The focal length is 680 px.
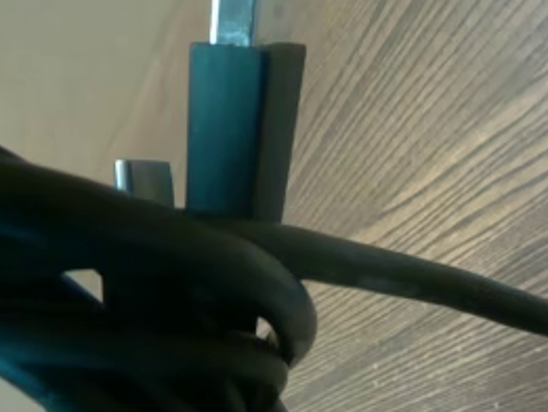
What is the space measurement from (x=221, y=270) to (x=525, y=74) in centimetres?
31.6

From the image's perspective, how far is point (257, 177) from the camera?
8.4 cm

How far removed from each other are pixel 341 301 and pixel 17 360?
431 mm

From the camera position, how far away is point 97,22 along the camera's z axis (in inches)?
29.22

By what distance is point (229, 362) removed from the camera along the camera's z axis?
0.249ft

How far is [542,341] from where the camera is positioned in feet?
1.136

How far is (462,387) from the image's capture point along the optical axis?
1.284 ft

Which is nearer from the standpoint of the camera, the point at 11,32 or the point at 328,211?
the point at 328,211

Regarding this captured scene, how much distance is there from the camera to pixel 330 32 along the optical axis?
0.495m

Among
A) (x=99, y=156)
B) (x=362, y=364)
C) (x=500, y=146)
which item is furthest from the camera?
(x=99, y=156)

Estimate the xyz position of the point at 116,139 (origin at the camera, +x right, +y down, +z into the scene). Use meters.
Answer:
(-0.220, -0.092, 0.929)

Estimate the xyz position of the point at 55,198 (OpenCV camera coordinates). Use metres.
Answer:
(-0.021, -0.001, 0.064)

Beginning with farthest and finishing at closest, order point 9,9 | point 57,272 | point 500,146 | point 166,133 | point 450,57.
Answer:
point 166,133
point 9,9
point 450,57
point 500,146
point 57,272

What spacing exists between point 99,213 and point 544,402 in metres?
0.330

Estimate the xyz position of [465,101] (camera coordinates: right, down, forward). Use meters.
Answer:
(0.105, -0.058, 0.387)

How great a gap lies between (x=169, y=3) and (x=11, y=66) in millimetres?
201

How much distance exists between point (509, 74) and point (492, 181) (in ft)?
0.185

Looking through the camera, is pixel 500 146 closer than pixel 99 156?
Yes

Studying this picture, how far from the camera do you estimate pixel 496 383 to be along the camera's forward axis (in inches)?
14.62

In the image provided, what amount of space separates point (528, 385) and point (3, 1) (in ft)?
1.982

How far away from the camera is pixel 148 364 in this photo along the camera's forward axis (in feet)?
0.232

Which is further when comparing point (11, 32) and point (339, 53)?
point (11, 32)

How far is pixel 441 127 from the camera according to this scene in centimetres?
40.2
